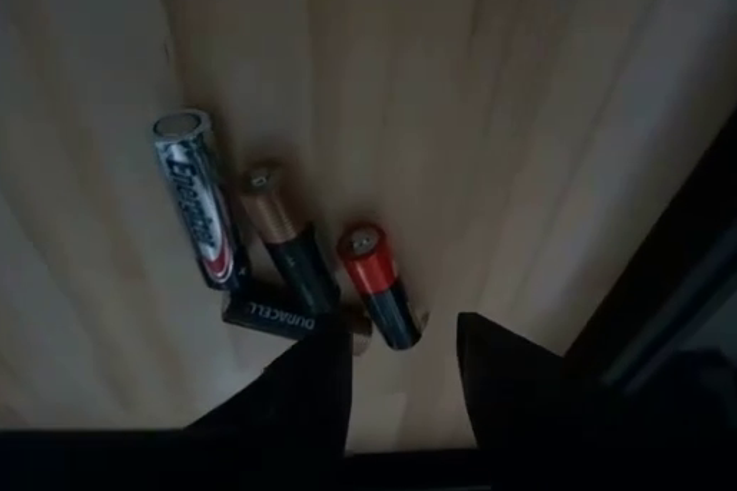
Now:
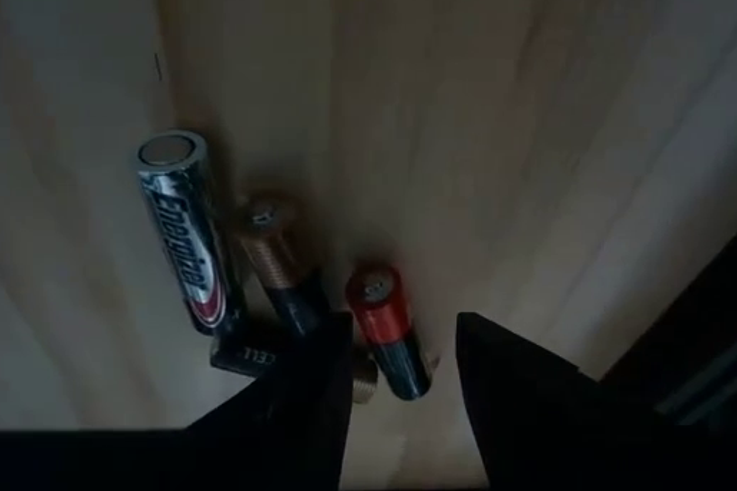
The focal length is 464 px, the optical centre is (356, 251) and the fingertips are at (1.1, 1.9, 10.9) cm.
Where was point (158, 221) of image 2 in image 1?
[171, 185]
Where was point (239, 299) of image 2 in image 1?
[244, 257]
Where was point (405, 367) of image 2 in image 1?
[394, 316]
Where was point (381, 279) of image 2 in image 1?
[367, 236]
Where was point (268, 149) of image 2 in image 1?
[261, 122]
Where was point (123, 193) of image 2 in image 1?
[141, 166]
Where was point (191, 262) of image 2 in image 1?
[201, 222]
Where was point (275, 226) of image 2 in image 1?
[270, 188]
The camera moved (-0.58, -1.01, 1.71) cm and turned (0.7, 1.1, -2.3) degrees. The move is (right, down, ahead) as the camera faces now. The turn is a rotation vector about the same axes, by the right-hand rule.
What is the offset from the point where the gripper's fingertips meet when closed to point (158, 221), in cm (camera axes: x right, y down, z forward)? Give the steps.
Match in image 1: (171, 185)
Lens distortion: small
Without the rotation = (171, 185) rotated by (-0.7, -1.1, 2.3) degrees = (164, 183)
Shift in y = 183 - 221 = -38 px
Pixels from centre = 183 - 251 = -68 px
Depth = (focal length * move down - pixels from centre * move ahead) / shift = (464 * (-1.01) - (-68) * 1.71) / (-38) = (-468.64 - (-116.28)) / (-38) = -352.36 / (-38) = 9.3 cm
Right of the camera = (x - centre x) * depth / focal length = (158 - 356) * 9.3 / 464 = -4.0 cm
Down from the camera = (y - centre y) * depth / focal length = (221 - 251) * 9.3 / 464 = -0.6 cm
Offset = (right, down, depth) - fingertips = (-4.0, -0.6, 9.3) - (1.1, 1.9, 10.9) = (-5.1, -2.5, -1.6) cm
Would closing now pinch that exact spot? no
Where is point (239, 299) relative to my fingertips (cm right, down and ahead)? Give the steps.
Match in image 1: (244, 257)
Lens distortion: small
Without the rotation = (244, 257) rotated by (-0.7, -1.1, 2.3) degrees = (234, 258)
Shift in y = 258 - 299 = -41 px
Pixels from centre = 258 - 251 = 7 px
Depth = (focal length * move down - pixels from centre * move ahead) / shift = (464 * (-1.01) - 7 * 1.71) / (-41) = (-468.64 - 11.97) / (-41) = -480.61 / (-41) = 11.7 cm
Right of the camera = (x - centre x) * depth / focal length = (239 - 356) * 11.7 / 464 = -3.0 cm
Down from the camera = (y - centre y) * depth / focal length = (299 - 251) * 11.7 / 464 = 1.2 cm
Offset = (right, down, depth) - fingertips = (-3.0, 1.2, 11.7) - (1.1, 1.9, 10.9) = (-4.1, -0.7, 0.8) cm
Would closing now pinch that exact spot? maybe
